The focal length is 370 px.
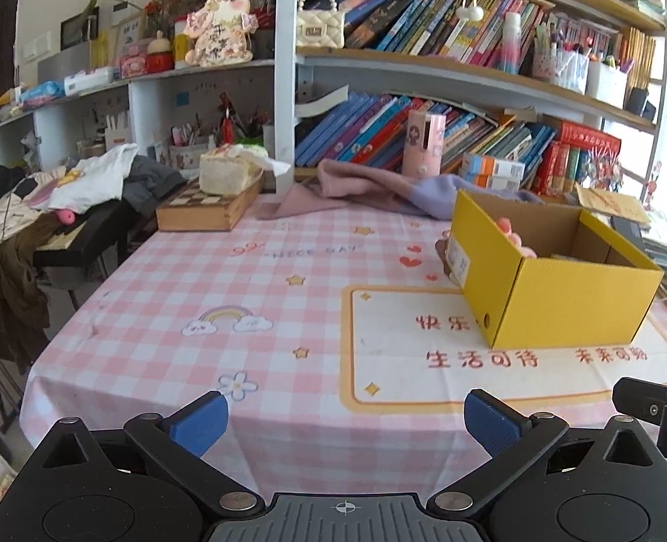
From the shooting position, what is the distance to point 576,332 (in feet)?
1.216

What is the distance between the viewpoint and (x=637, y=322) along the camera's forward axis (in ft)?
1.203

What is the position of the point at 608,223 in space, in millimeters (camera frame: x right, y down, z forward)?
(564, -113, 601)

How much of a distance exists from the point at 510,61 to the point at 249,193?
25.99 inches

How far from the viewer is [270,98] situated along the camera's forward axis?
0.967 metres

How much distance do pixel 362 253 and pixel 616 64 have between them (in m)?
0.816

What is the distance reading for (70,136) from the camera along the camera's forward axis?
96.8 cm

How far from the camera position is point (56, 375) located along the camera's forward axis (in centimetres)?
31.5

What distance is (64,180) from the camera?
26.71 inches

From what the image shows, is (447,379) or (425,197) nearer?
(447,379)

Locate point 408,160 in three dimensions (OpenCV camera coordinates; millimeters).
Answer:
(165, -248, 786)

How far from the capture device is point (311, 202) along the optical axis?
708 mm

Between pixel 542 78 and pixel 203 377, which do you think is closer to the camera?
pixel 203 377

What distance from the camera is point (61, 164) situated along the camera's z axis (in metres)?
0.950

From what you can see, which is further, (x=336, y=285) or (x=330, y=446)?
(x=336, y=285)

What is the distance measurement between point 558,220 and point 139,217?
0.842m

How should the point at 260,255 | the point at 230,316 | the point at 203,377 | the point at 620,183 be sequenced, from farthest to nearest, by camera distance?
the point at 620,183
the point at 260,255
the point at 230,316
the point at 203,377

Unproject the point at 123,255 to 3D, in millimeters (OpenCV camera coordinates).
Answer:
(-529, -48, 822)

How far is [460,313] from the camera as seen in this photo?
441 millimetres

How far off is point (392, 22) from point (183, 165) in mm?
652

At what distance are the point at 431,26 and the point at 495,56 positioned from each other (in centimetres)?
16.5

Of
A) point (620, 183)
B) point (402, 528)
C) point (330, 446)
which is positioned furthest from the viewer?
point (620, 183)

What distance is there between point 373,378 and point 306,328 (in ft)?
0.332
